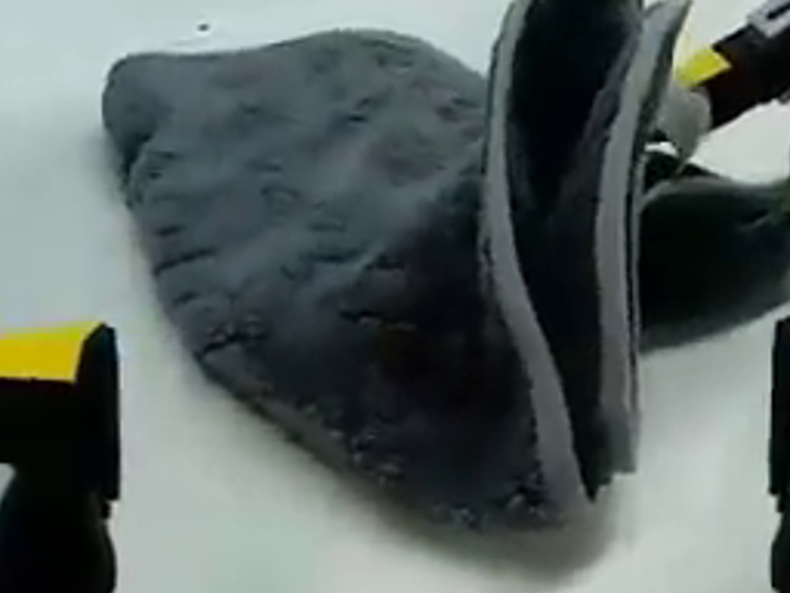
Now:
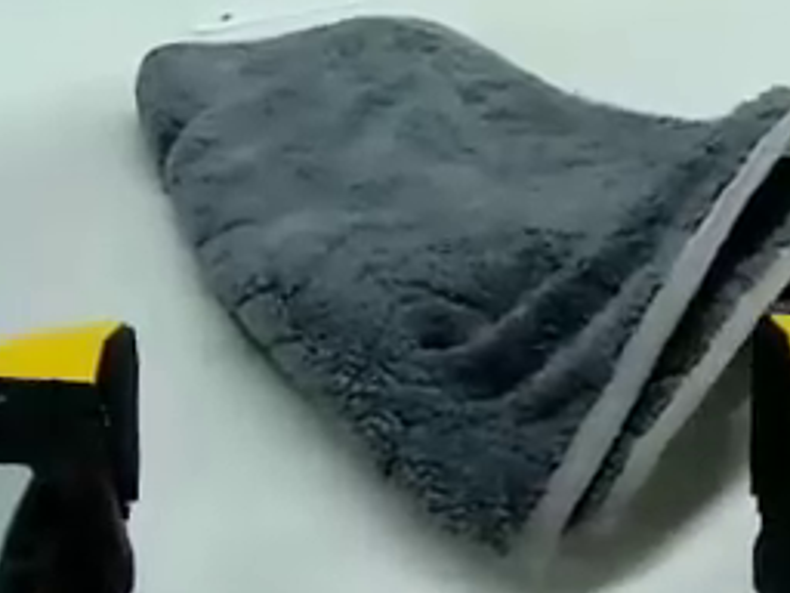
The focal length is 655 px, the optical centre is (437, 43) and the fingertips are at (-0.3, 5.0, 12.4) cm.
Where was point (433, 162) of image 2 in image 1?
[406, 179]
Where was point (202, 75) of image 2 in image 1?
[171, 86]
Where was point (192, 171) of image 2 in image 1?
[156, 185]
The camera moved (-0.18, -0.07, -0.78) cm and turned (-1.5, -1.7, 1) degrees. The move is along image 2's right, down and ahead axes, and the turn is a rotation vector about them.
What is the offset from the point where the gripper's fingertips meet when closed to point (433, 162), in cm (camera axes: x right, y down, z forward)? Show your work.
In image 1: (406, 179)
Lens distortion: small
With the camera's turn undone = (406, 179) rotated by (1.5, 1.7, -1) degrees = (428, 161)
Parallax in x = 428 - 433 = -5 px, too small to triangulate
Depth ≈ 25.8 cm
Right of the camera = (x - centre x) * depth / focal length = (433 - 437) * 25.8 / 655 = -0.2 cm
Down from the camera = (y - centre y) * depth / focal length = (162 - 43) * 25.8 / 655 = 4.7 cm
From the fingertips = (right, down, depth) - fingertips = (-0.2, 4.7, 25.8) - (-0.3, 5.0, 12.4) = (0.1, -0.3, 13.4) cm
Is that point where the fingertips would close? no
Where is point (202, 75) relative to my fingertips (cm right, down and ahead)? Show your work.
In image 1: (171, 86)
Lens distortion: too large to triangulate
Depth ≈ 33.2 cm
Right of the camera ≈ -12.5 cm
Down from the camera ≈ 1.7 cm
From the fingertips = (right, down, depth) - fingertips = (-12.5, 1.7, 33.2) - (-0.3, 5.0, 12.4) = (-12.2, -3.3, 20.8) cm
Is that point where the fingertips would close? no
